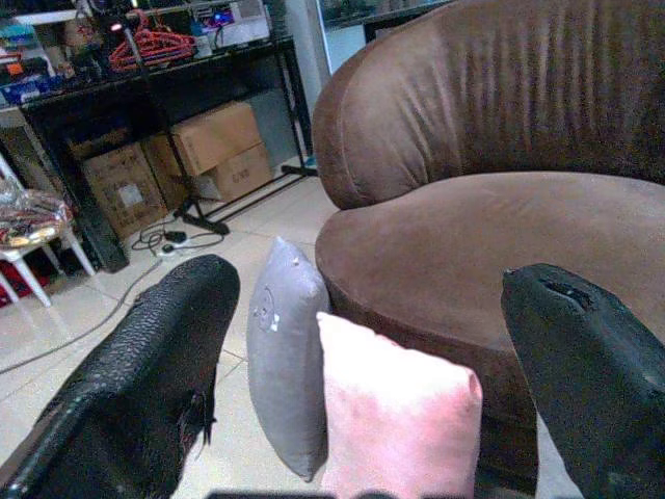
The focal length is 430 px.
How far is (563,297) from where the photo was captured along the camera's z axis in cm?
7.8

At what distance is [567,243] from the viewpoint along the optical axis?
1.944ft

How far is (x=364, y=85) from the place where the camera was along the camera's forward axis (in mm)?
858

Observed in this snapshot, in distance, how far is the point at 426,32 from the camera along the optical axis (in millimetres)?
906

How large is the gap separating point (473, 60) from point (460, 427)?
72.1 centimetres

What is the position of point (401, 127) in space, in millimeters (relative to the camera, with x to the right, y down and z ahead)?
(137, -252, 886)

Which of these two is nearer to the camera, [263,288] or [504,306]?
[504,306]

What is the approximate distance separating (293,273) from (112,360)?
0.670 meters

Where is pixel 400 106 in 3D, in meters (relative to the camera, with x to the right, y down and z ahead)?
(0.135, -0.294, 0.881)

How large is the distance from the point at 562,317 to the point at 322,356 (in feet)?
2.149

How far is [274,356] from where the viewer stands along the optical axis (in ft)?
2.375

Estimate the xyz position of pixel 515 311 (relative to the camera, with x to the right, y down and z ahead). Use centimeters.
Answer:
(4.2, 1.5, 9.7)

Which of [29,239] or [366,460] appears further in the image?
[29,239]

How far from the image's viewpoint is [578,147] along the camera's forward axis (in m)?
0.825

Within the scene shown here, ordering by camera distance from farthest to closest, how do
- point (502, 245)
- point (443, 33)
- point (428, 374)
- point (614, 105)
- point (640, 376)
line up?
point (443, 33) → point (614, 105) → point (502, 245) → point (428, 374) → point (640, 376)

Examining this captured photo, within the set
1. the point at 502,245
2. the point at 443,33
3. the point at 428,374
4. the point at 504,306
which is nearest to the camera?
the point at 504,306

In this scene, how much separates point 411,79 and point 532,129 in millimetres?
266

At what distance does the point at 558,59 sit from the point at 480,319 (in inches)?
22.64

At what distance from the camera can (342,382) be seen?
1.934 ft

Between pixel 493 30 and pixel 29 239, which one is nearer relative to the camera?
pixel 493 30

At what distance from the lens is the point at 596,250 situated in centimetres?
56.9

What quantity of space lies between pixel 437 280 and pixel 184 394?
55.8cm

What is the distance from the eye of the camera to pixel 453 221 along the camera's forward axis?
0.698 meters
